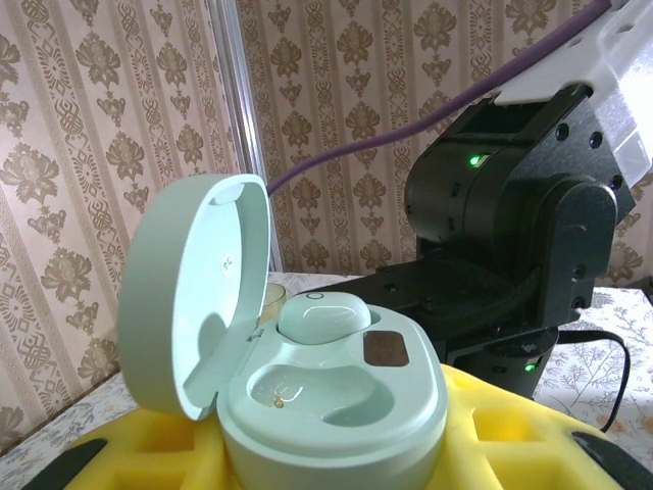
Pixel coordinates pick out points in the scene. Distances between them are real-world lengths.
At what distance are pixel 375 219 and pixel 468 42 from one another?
1.148 feet

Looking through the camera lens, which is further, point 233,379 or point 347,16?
point 347,16

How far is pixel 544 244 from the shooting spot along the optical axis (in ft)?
0.46

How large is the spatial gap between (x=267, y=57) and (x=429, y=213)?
716 millimetres

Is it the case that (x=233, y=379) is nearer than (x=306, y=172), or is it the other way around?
(x=233, y=379)

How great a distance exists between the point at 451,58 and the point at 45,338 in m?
0.72

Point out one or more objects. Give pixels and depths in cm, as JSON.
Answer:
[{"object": "empty socket", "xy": [306, 388], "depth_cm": 7.2}, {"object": "open charging case", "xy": [343, 408], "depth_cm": 6.7}]

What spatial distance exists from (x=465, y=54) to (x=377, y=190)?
0.28 meters

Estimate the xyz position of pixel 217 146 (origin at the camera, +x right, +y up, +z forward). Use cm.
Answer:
(-22.4, 19.8, 79.4)

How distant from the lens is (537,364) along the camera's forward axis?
0.17 m

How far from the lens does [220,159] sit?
0.80 meters

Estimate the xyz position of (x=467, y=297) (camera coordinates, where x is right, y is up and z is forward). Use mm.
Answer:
(56, -21, 162)

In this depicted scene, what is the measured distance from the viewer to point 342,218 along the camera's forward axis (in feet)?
2.74

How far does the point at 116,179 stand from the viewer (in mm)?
592

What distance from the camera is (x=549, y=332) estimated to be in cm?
17.3

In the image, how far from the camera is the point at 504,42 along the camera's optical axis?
618mm

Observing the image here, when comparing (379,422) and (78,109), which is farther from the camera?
(78,109)

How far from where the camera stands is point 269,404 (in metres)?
0.07
